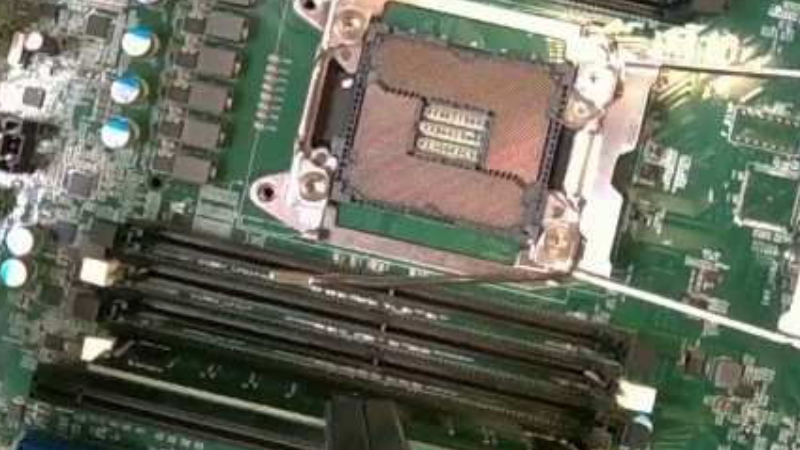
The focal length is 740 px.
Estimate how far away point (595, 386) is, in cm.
20.2
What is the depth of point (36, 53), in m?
0.218
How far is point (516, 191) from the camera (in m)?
0.210
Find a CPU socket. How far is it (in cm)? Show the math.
Position in the image: (428, 128)
Endpoints: (307, 100), (612, 170)
Size in the image = sqrt((612 - 307)**2 + (170 - 100)**2) = 313 px
Actual size ~ 8.6 cm
Distance from the camera = focal length * actual size / size in the image = 740 * 8.6 / 313 = 20.3 cm
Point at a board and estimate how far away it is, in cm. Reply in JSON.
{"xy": [725, 176], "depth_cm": 20.9}
